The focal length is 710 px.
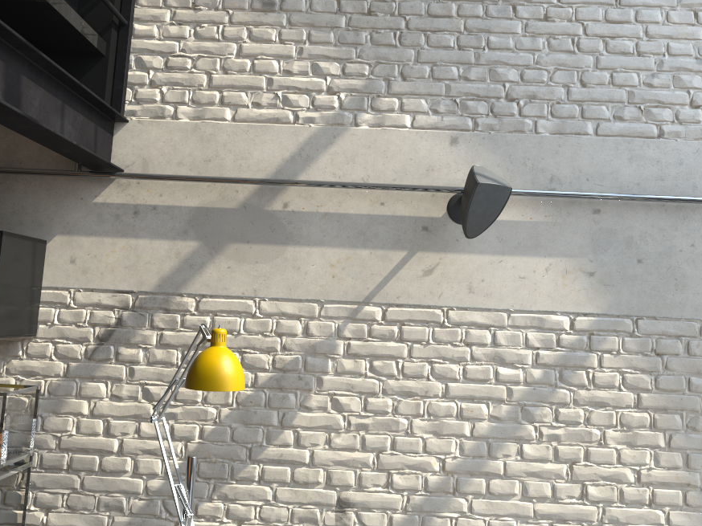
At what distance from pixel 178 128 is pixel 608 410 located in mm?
2236

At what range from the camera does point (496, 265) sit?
310 centimetres

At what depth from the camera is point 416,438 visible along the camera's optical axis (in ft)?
10.0

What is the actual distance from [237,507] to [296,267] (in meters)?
1.03

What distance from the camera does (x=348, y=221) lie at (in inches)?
123

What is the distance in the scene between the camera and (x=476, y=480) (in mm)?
3036

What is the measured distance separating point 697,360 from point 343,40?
6.81 feet

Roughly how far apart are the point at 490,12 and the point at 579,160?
2.58 feet

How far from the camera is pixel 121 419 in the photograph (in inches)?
123

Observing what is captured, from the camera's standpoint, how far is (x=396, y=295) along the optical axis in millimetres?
3102

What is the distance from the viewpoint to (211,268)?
3.14 meters

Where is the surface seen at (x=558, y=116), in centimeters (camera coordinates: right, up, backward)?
(93, 66, -313)

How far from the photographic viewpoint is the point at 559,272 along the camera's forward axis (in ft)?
10.1

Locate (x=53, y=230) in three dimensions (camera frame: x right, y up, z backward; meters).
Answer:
(-1.33, 0.15, -3.18)

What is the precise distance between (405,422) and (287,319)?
2.19 feet

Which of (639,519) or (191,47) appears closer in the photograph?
(639,519)

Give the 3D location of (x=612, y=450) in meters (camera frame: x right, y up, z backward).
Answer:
(1.09, -0.78, -3.02)

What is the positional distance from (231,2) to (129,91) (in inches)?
24.6

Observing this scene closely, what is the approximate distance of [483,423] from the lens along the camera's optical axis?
305cm
